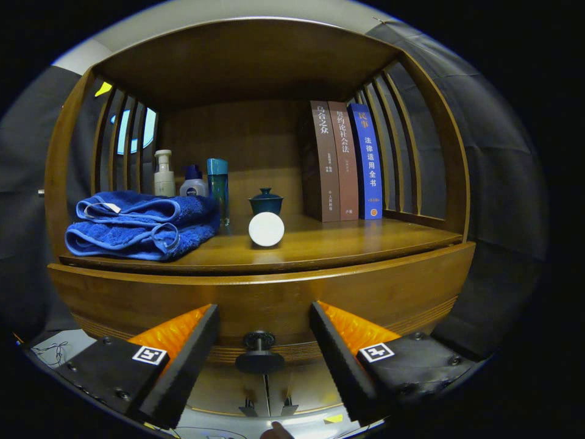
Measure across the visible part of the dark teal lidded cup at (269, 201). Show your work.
Actual size ≈ 6.4 cm
Endpoints: (249, 202), (282, 201)
Apparent size = √((282 − 249)² + (202 − 201)²) = 33 px
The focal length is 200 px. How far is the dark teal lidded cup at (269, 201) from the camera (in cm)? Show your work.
Distance = focal length × actual size ÷ apparent size = 200 × 6.4 ÷ 33 = 38.8 cm
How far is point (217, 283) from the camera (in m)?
0.134
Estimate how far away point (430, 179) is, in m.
0.579
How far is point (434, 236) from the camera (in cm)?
17.7
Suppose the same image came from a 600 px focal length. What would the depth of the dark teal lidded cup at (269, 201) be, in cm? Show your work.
Distance = focal length × actual size ÷ apparent size = 600 × 6.4 ÷ 33 = 116.4 cm
